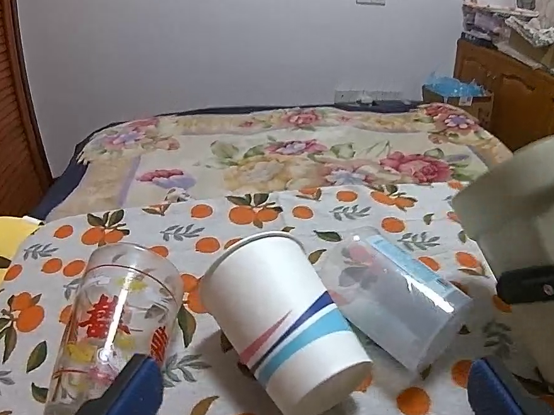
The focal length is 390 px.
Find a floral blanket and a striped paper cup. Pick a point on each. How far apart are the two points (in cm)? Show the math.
Floral blanket: pixel (139, 162), depth ≈ 94.9 cm
Striped paper cup: pixel (262, 290), depth ≈ 18.9 cm
Offset in the image plane ≈ 52.0 cm
Depth offset = 94.9 - 18.9 = 76.0 cm
Total distance = √(offset in the image plane² + depth offset²) = √(52.0² + 76.0²) = 92.1 cm
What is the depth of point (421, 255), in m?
0.312
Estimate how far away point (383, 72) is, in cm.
209.7
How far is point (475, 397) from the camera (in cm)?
10.5
